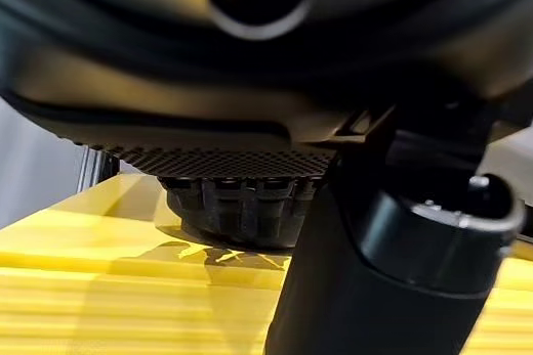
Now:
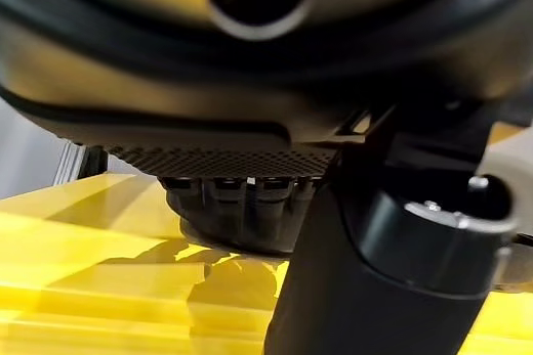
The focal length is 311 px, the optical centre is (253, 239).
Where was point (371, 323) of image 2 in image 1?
on the gripper
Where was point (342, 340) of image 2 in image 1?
on the gripper
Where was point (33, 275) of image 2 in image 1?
[133, 241]
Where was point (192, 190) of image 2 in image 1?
on the gripper
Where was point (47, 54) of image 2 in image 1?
on the gripper
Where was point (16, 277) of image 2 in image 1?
[124, 243]
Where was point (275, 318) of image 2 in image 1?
on the gripper
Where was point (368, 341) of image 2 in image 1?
on the gripper
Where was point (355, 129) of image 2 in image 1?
on the gripper
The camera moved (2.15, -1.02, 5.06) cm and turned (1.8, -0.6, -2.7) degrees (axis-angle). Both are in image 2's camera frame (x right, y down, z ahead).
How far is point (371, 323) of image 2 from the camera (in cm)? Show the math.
Match in image 1: it moves with the camera, so can't triangulate
Estimated depth ≈ 6.0 cm
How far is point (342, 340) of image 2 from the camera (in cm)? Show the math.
Match in image 1: it moves with the camera, so can't triangulate
Estimated depth ≈ 6.3 cm
